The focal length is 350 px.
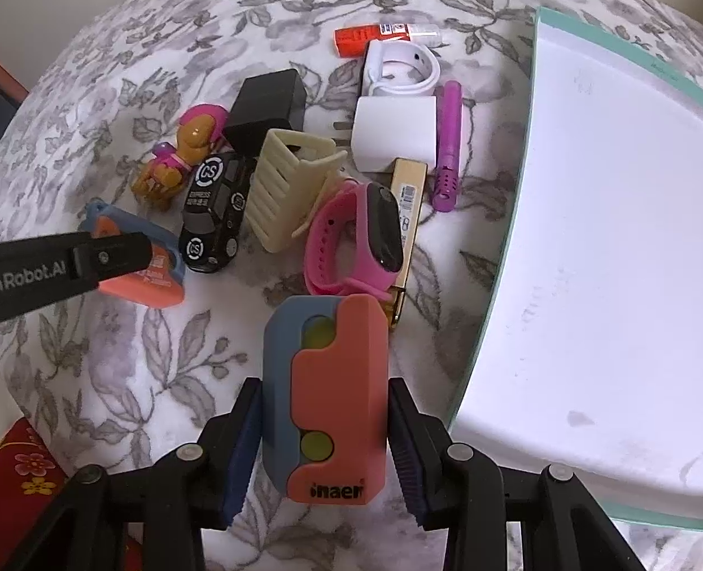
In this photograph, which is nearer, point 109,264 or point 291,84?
point 109,264

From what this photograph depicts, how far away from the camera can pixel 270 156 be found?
0.451 feet

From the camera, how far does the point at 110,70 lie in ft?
1.00

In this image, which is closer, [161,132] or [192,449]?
[192,449]

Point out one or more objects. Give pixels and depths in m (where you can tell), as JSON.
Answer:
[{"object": "pink wristband", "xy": [359, 242], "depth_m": 0.124}, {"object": "purple pen", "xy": [448, 146], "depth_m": 0.158}, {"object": "red mat", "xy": [31, 468]}, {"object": "white charger", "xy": [393, 132], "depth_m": 0.157}, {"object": "gold bar", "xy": [407, 213], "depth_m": 0.150}]

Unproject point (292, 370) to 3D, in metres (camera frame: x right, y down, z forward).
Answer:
(-0.018, 0.027, 0.105)

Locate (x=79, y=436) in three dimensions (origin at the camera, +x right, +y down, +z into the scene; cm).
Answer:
(-18.8, 10.6, 17.0)

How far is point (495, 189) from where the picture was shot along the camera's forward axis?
6.55 inches

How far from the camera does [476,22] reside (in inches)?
8.03

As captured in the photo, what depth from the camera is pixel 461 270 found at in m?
0.16

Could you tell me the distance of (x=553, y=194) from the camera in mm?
157

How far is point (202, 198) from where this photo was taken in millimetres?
168

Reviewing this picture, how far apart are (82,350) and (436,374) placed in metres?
0.23

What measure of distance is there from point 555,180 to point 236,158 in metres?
0.17

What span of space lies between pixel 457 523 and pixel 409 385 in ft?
0.30

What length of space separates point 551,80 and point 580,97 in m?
0.02

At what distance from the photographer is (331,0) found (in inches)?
9.52
